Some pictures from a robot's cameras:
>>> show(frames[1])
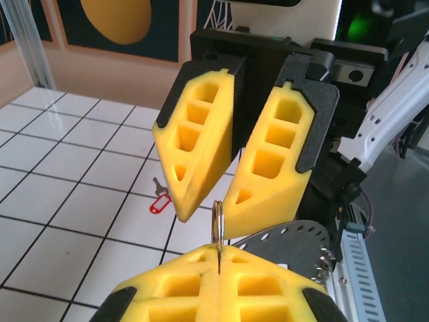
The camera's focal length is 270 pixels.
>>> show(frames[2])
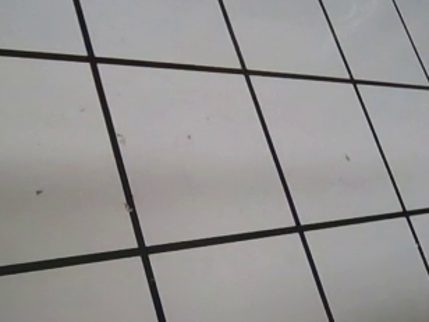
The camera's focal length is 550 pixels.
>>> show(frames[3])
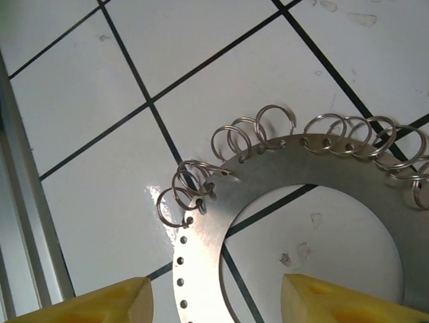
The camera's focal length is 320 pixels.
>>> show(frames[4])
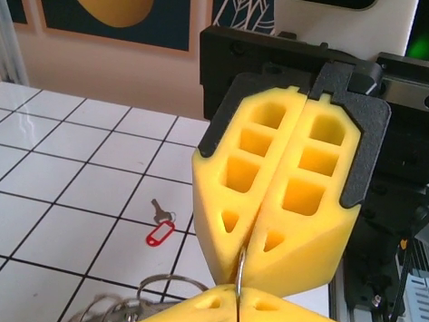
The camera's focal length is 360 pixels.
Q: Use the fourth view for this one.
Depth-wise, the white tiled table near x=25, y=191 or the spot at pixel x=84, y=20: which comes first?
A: white tiled table near x=25, y=191
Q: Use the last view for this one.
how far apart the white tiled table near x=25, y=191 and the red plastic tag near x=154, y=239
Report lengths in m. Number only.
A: 0.22
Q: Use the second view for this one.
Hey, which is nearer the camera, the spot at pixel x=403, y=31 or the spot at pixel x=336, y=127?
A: spot at pixel x=336, y=127
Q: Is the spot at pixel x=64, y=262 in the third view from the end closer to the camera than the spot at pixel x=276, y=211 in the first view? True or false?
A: false
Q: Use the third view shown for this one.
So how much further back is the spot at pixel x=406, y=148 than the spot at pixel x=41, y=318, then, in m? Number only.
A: 0.09
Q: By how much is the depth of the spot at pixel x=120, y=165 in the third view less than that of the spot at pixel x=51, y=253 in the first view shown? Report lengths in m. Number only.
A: 0.20
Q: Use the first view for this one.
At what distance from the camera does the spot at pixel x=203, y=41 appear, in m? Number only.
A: 0.13
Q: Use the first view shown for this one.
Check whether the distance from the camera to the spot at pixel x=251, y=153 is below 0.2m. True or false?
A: true
